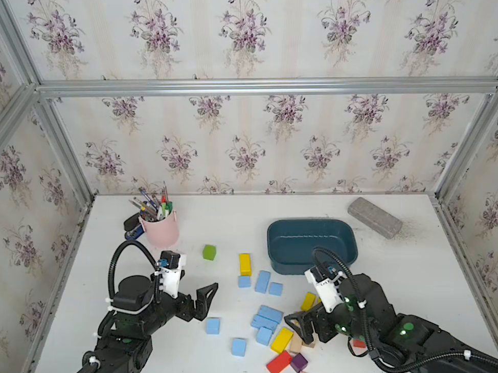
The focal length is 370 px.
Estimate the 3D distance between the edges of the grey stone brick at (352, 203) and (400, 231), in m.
0.165
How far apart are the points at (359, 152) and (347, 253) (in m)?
0.326
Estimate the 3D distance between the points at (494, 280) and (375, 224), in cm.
35.1
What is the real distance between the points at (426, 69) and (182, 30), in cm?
62.1
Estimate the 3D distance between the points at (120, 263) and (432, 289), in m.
0.813
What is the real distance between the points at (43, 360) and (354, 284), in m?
0.745
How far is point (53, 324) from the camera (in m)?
0.946
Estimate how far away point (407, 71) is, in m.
0.974
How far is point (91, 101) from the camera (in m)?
1.010
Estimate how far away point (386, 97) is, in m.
1.033
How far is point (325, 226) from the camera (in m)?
1.078
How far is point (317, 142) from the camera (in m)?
1.137
